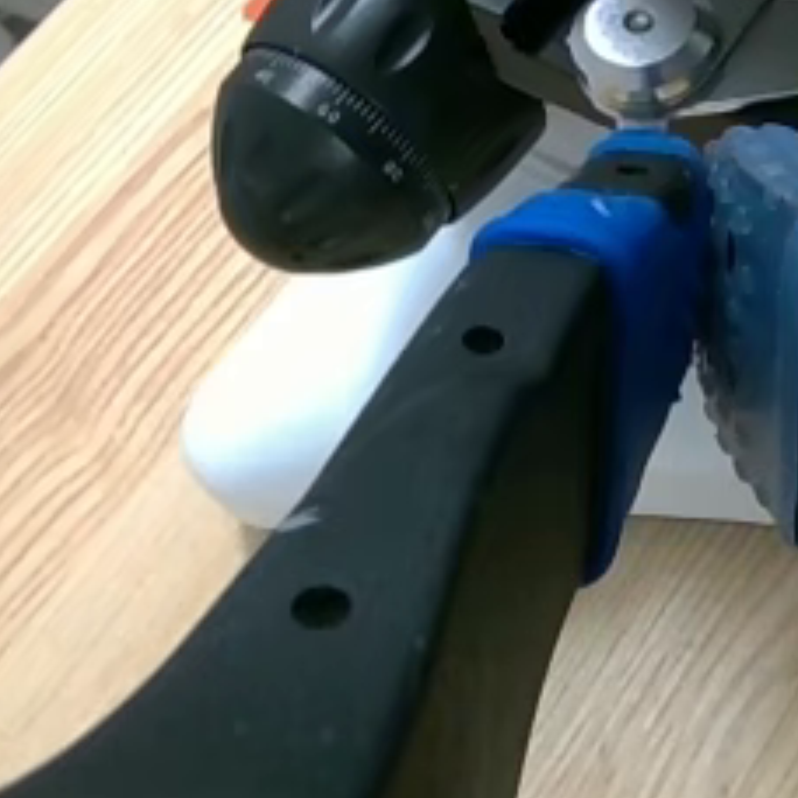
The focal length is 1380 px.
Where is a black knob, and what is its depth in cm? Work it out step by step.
Pixel: (365, 120)
Endpoints: (268, 14), (463, 209)
Span in pixels = √((463 - 268)² + (209 - 14)²) = 276 px
Real span ≈ 4.7 cm
Depth = focal length · real span / span in pixels = 1380 · 4.7 / 276 = 23.5 cm
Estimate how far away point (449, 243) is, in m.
0.307
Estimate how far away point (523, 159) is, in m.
0.282
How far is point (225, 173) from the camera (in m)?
0.235
